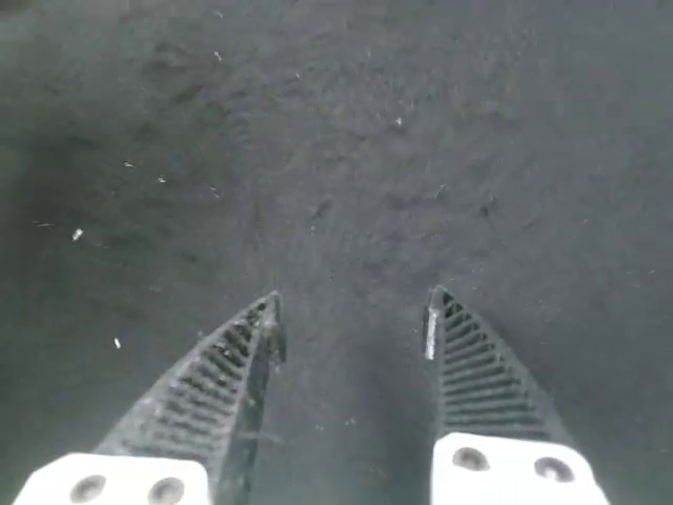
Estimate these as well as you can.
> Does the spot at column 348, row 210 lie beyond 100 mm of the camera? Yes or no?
Yes
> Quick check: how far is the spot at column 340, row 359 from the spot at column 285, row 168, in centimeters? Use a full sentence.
Taking depth into account, the spot at column 340, row 359 and the spot at column 285, row 168 are 7.5 cm apart.
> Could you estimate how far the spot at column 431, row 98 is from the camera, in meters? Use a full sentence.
The z-distance from the camera to the spot at column 431, row 98 is 0.196 m.
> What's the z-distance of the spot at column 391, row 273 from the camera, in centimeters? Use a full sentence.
Along the camera's viewing axis, the spot at column 391, row 273 is 18.1 cm out.
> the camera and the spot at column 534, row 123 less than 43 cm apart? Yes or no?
Yes
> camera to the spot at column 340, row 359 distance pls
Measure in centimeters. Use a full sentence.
Along the camera's viewing axis, the spot at column 340, row 359 is 17.3 cm out.
